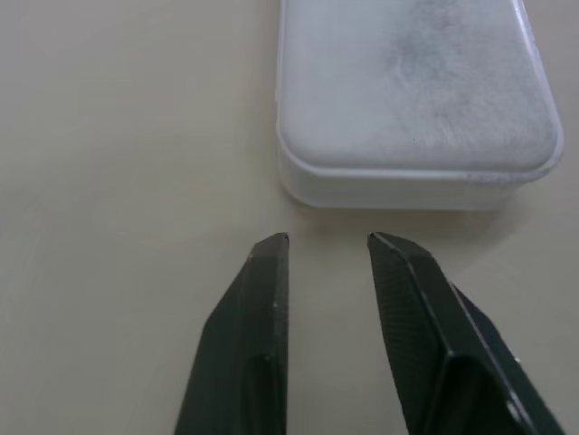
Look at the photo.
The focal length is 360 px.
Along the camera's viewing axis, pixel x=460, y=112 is 10.2 cm out.
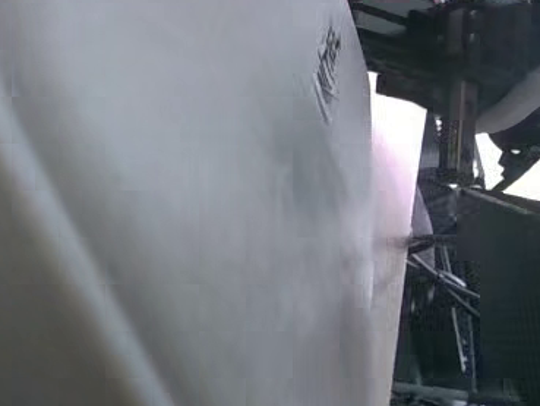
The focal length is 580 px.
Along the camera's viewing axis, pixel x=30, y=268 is 5.4 cm out.
